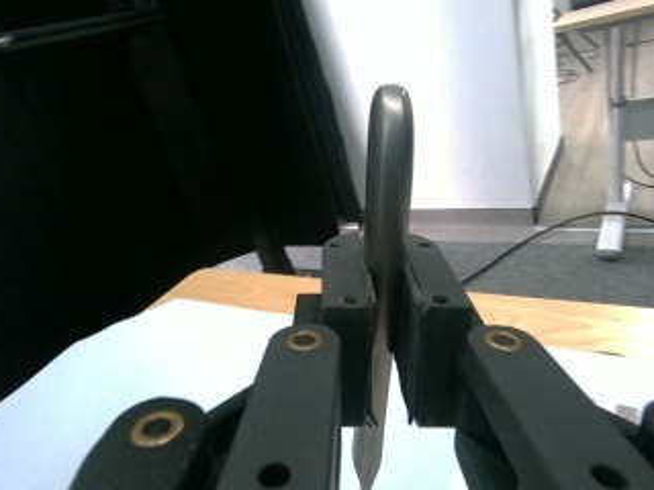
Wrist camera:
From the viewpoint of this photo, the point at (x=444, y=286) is 0.08 m away.
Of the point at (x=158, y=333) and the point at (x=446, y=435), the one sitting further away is the point at (x=158, y=333).
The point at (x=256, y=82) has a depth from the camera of 1.38 m.
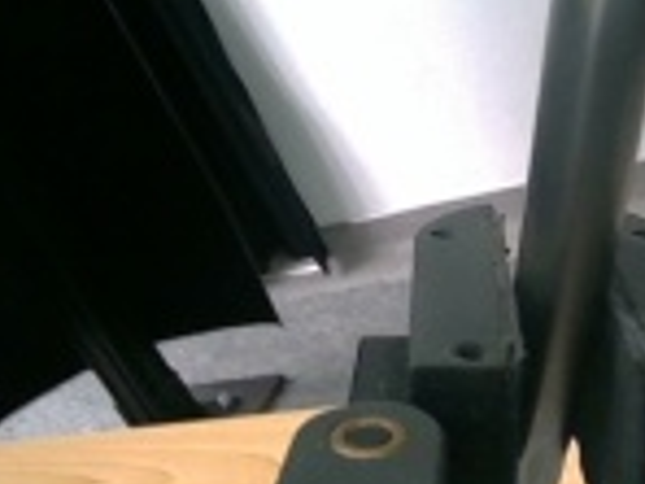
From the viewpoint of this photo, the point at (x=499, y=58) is 1.73 m away.
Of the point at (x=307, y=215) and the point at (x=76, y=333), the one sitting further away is the point at (x=307, y=215).
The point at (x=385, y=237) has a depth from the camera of 2.06 m.
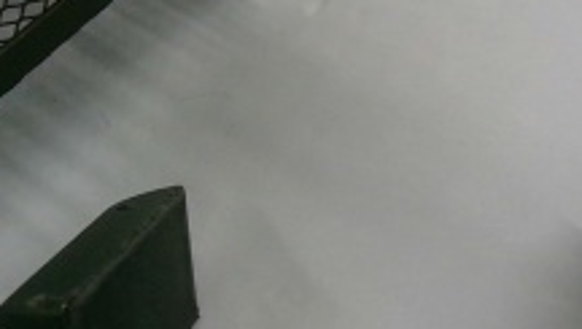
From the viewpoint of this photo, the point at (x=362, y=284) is 0.10 m away.
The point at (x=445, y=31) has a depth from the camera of 0.13 m.
